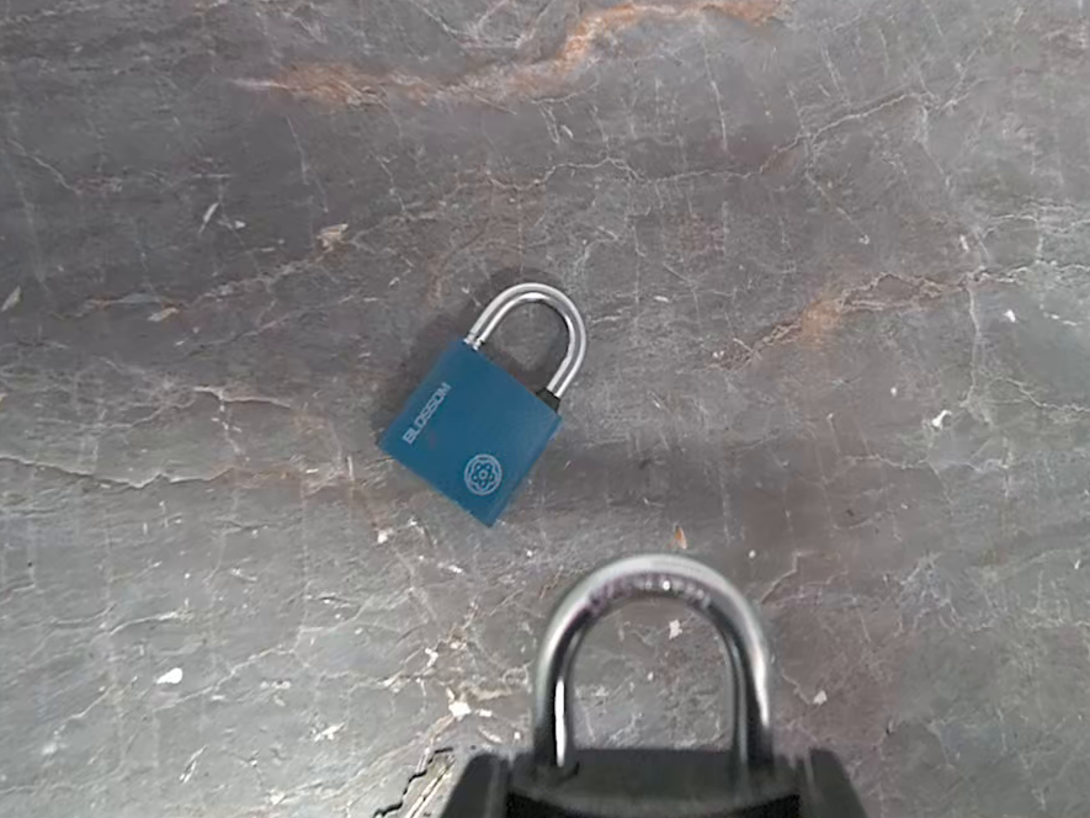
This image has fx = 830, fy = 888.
gripper aperture needed for the blue padlock, in centimetres? No need to be exact. Answer in a sentence. From the image, the width of the blue padlock is estimated at 4 cm.
Give the true size of the blue padlock along its longest axis. In centimetres, please. No need to be exact. Answer in a sentence. The span of the blue padlock along its longest direction is 6 cm.
I need to know which of the silver shackle at pixel (x=554, y=722) and the blue padlock is farther from the camera. Answer in a sentence. Between the silver shackle at pixel (x=554, y=722) and the blue padlock, the one lying at greater depth is the blue padlock.
